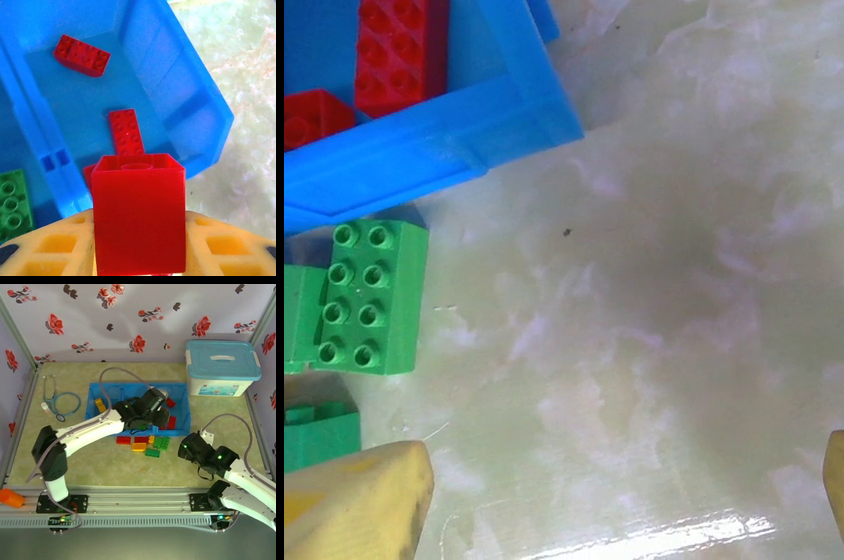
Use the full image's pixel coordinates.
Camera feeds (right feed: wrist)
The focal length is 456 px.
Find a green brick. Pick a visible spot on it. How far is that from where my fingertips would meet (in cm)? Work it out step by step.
Where the fingertips would meet: pixel (627, 458), depth ≈ 9.3 cm
Green brick: pixel (364, 297), depth ≈ 18.4 cm
Forward = object depth − fingertip depth = 18.4 − 9.3 = 9.1 cm
Right of the fingertips ≈ -10.5 cm
Down from the fingertips ≈ -2.9 cm
Total distance = √(forward² + right² + down²) = √(9.1² + (-10.5)² + (-2.9)²) = 14.2 cm
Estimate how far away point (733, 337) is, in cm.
17.9
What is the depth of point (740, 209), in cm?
18.4
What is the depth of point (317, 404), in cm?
20.4
